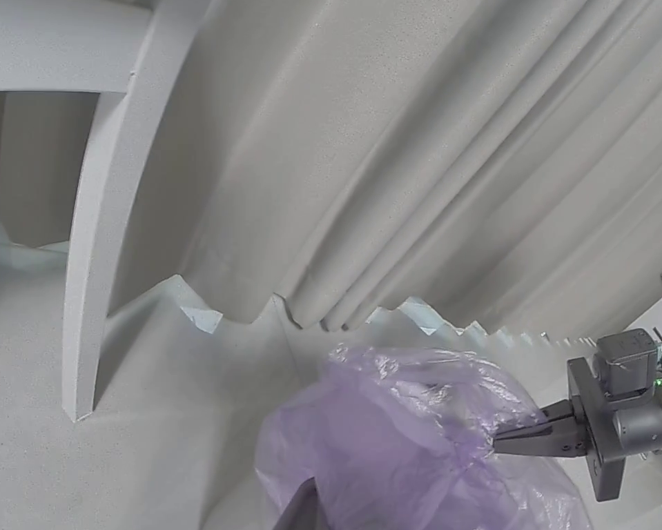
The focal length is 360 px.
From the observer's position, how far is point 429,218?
0.49 meters

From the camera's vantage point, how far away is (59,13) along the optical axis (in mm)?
95

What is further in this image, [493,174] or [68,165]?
[493,174]

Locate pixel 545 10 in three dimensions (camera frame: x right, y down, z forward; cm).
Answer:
(24.1, -29.5, 32.1)

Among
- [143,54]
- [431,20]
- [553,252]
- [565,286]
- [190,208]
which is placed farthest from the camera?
[565,286]

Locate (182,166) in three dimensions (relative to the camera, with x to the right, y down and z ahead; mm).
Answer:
(-163, -110, 372)

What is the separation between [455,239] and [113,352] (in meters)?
0.62

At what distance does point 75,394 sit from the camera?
28.7 centimetres

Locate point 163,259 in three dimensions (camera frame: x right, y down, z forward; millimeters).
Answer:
(-236, -11, 477)

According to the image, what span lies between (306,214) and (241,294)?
0.15 meters

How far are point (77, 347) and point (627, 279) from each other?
5.930 feet

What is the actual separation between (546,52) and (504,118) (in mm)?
99

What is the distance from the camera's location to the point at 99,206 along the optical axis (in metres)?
0.18

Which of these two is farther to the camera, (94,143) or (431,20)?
(431,20)

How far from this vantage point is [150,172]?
13.34 inches

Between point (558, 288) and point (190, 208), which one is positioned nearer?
point (190, 208)

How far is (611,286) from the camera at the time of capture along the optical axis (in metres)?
1.24

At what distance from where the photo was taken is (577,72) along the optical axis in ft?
1.28

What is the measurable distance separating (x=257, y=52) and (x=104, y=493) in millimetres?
481

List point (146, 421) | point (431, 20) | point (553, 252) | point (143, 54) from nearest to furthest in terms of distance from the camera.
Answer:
1. point (143, 54)
2. point (431, 20)
3. point (146, 421)
4. point (553, 252)

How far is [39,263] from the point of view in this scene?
1.384 ft

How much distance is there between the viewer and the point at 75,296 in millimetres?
222

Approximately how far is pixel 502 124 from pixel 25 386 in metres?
0.65
